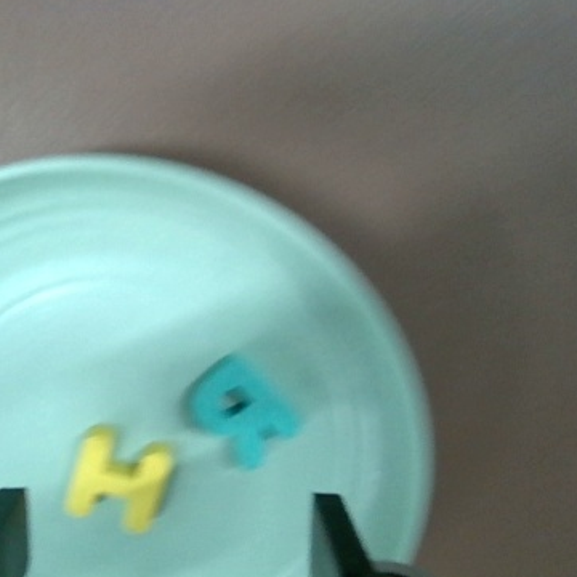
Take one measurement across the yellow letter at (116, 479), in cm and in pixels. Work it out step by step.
Actual span ≈ 3.0 cm
Endpoints: (76, 466), (162, 494)
Span in the image = √((162 − 76)² + (494 − 466)²) = 90 px
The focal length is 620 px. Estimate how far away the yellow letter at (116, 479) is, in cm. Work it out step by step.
Depth = focal length × actual span / span in the image = 620 × 3.0 / 90 = 20.7 cm
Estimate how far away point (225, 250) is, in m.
0.19
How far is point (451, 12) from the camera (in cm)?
18.2
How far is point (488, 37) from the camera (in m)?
0.18
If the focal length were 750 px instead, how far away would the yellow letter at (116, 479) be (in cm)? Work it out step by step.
Depth = focal length × actual span / span in the image = 750 × 3.0 / 90 = 25.0 cm
